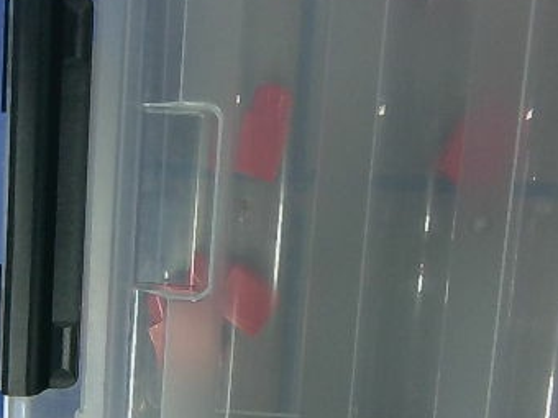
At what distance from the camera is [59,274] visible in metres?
0.329

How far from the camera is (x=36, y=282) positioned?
0.322 m

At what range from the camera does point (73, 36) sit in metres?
0.321

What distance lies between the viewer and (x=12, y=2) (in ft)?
1.030

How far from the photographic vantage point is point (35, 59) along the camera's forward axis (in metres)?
0.312

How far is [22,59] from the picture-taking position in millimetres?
312

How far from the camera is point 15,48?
313mm
